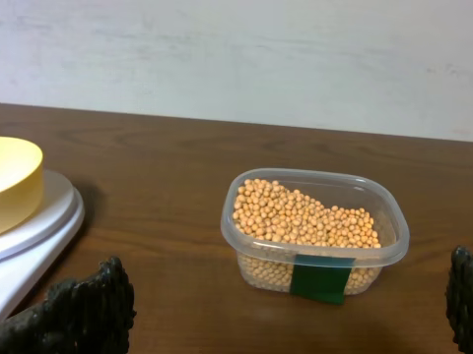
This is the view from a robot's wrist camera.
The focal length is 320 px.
Input: Hit the white scale near (12, 257) from its left side, as seen in the image: would it move toward the picture's middle?
Output: yes
Input: To keep the white scale near (12, 257) in view, which half of the photo should you cover, the left or right?
Output: right
Input: With 12 o'clock as straight ahead, which is closer to the direction of the pale yellow bowl near (5, 157) for a viewer at the camera looking where it looks: 3 o'clock or 9 o'clock?
Output: 9 o'clock
